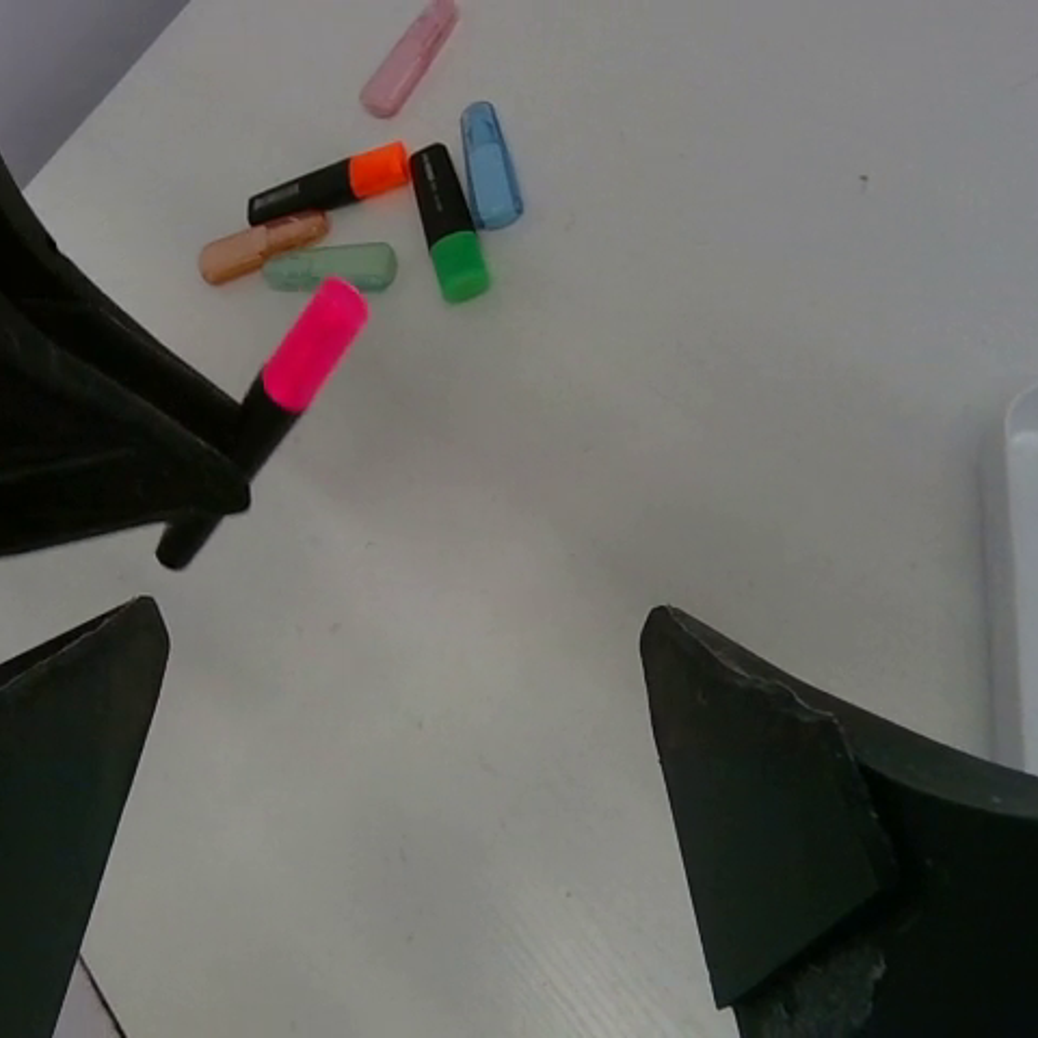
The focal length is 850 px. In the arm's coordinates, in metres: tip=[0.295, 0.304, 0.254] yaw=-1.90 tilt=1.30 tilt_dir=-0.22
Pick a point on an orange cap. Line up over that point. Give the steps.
Orange cap: pixel (377, 171)
Going straight down, the gripper lands at: (623, 774)
Gap right in the picture ≈ -0.110 m
Gap up in the picture ≈ 0.337 m
Picture right, in the arm's axes = (cos(yaw), sin(yaw)) = (cos(-1.90), sin(-1.90)) = (-0.323, -0.946)
Picture up, in the arm's axes = (-sin(yaw), cos(yaw)) = (0.946, -0.323)
Move = gap right · picture right + gap up · picture up = -0.110 · (-0.323, -0.946) + 0.337 · (0.946, -0.323) = (0.354, -0.005) m
New position = tip + move = (0.295, 0.304) + (0.354, -0.005) = (0.649, 0.299) m
Distance to move = √(0.354² + (-0.005)²) = 0.354 m
Already lined up (within 0.02 m)? 0.354 ≥ 0.02, so no
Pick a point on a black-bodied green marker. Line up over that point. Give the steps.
Black-bodied green marker: pixel (453, 247)
Going straight down, the gripper lands at: (623, 774)
Gap right in the picture ≈ -0.063 m
Gap up in the picture ≈ 0.266 m
Picture right, in the arm's axes = (cos(yaw), sin(yaw)) = (cos(-1.90), sin(-1.90)) = (-0.323, -0.946)
Picture up, in the arm's axes = (-sin(yaw), cos(yaw)) = (0.946, -0.323)
Move = gap right · picture right + gap up · picture up = -0.063 · (-0.323, -0.946) + 0.266 · (0.946, -0.323) = (0.272, -0.026) m
New position = tip + move = (0.295, 0.304) + (0.272, -0.026) = (0.567, 0.278) m
Distance to move = √(0.272² + (-0.026)²) = 0.273 m
Already lined up (within 0.02 m)? 0.273 ≥ 0.02, so no
